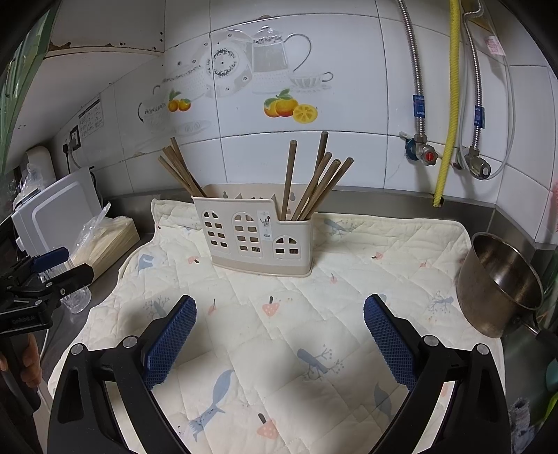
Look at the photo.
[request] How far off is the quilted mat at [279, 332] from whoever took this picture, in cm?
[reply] About 27.1 centimeters
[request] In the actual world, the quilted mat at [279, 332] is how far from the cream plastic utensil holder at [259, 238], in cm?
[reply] About 14.4 centimeters
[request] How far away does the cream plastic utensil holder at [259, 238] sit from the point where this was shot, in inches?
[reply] About 13.1 inches
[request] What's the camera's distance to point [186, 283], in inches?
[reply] About 14.3 inches
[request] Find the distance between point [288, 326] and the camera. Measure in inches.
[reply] About 10.9 inches
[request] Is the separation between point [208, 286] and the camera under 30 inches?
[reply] Yes
